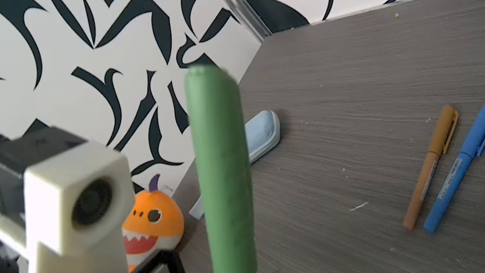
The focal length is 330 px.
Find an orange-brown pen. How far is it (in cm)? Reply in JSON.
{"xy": [447, 123], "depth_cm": 35.4}
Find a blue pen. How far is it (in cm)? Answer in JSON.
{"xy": [479, 135], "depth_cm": 32.4}
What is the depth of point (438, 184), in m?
0.335
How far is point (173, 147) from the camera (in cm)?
77.0
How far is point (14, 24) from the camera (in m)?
0.580
